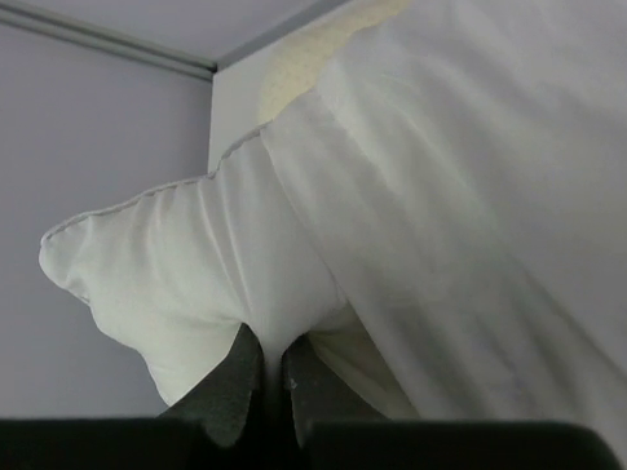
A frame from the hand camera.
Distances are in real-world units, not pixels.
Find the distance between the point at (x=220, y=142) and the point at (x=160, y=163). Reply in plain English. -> Just about 11.3cm.
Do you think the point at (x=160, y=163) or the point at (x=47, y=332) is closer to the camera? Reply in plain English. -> Looks like the point at (x=47, y=332).
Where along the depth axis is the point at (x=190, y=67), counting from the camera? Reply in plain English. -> Estimated at 87.7cm.
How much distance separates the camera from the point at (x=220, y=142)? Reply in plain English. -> Maybe 83.8cm.
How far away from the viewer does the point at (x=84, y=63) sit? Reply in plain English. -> It's 77.7cm away.
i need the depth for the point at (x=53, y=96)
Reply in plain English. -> Roughly 74.6cm.
